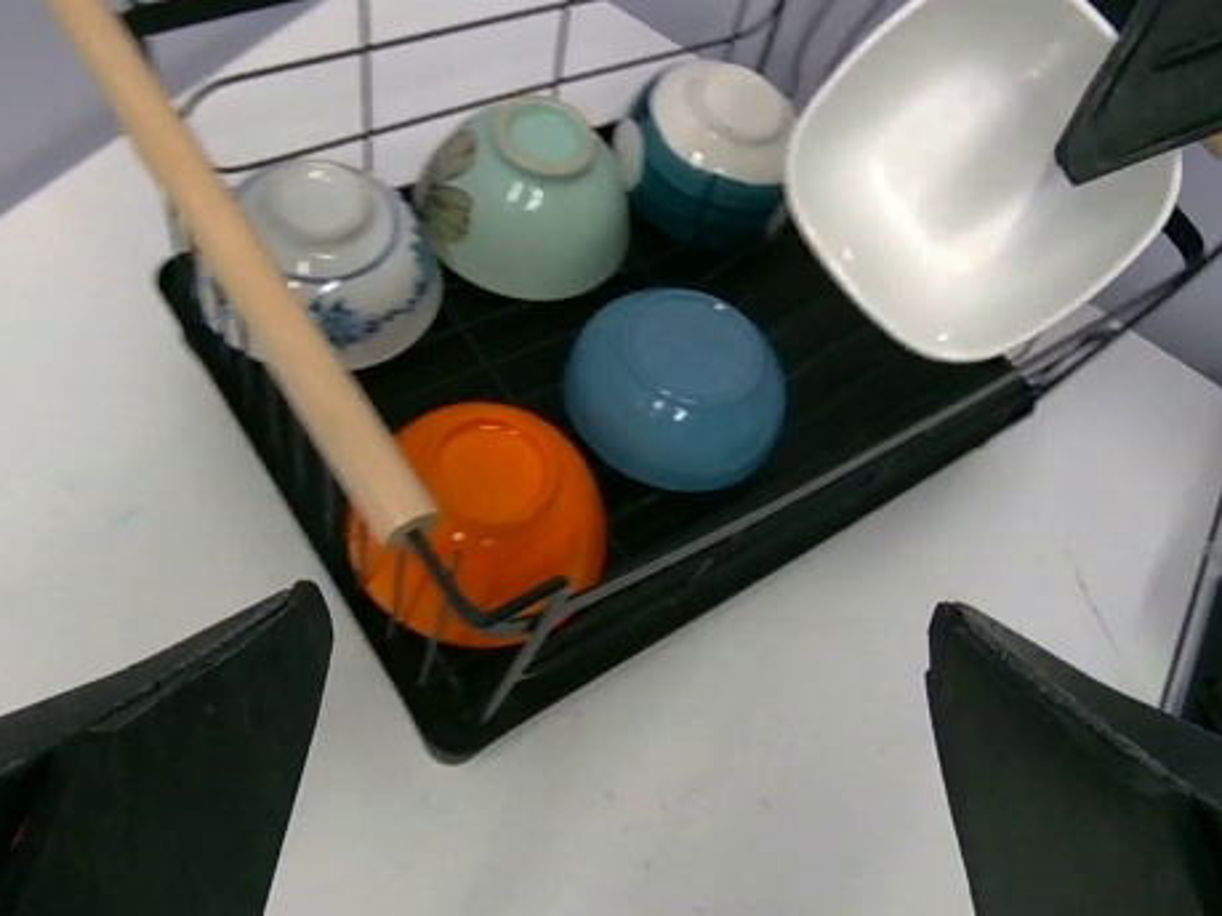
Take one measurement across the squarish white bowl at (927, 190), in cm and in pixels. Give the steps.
Physical span ≈ 10.3 cm
Opposite edges: (874, 29), (1088, 297)
Apparent span = √((1088 − 874)² + (297 − 29)²) = 343 px
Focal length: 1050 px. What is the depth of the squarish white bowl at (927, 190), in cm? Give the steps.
Depth = focal length × physical span / apparent span = 1050 × 10.3 / 343 = 31.5 cm
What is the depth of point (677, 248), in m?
0.607
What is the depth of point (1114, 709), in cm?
10.1
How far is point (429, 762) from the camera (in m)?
0.488
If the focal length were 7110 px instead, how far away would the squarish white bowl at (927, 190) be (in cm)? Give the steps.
Depth = focal length × physical span / apparent span = 7110 × 10.3 / 343 = 213.5 cm
